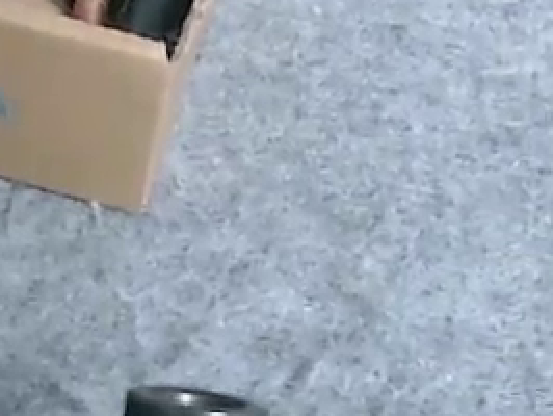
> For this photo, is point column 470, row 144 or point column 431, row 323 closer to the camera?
Point column 431, row 323.
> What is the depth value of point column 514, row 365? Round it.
9 inches.
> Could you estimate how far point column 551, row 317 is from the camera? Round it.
10 inches.
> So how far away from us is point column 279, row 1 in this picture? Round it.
12 inches.
